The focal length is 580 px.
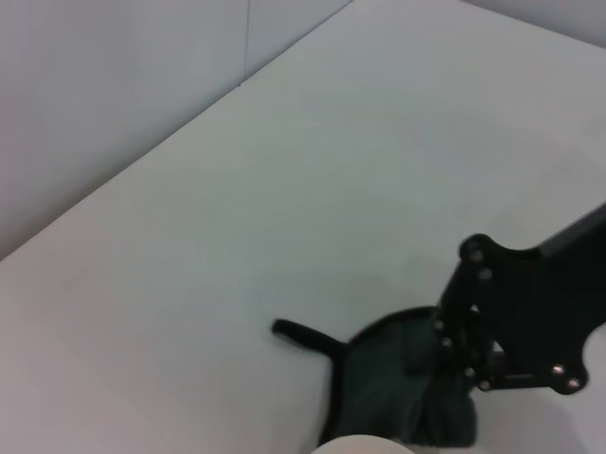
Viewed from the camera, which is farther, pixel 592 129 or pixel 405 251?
pixel 592 129

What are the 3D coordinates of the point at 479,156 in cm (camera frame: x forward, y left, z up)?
(55.7, -17.5, 7.1)

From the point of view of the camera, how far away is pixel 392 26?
72.9cm

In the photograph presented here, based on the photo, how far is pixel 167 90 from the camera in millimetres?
503

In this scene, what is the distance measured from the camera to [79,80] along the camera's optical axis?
411 millimetres

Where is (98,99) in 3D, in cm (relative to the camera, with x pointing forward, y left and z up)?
(43.7, 14.9, 9.8)

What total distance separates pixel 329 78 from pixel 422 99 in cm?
10.3

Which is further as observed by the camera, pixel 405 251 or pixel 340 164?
pixel 340 164

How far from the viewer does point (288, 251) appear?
1.448ft

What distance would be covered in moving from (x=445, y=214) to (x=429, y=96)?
7.24 inches

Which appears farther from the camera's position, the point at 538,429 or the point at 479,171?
the point at 479,171

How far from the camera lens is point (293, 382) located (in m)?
0.364

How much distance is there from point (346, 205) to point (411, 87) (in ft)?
0.709

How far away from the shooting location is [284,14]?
61.9 cm

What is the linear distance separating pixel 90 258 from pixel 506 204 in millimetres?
347

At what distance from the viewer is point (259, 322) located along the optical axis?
393mm

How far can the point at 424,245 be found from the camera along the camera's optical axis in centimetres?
46.3

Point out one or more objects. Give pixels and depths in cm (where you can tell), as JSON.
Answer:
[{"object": "rag", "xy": [398, 383], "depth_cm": 34.1}, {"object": "cup", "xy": [365, 446]}, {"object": "worktop", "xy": [285, 170], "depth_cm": 50.8}]
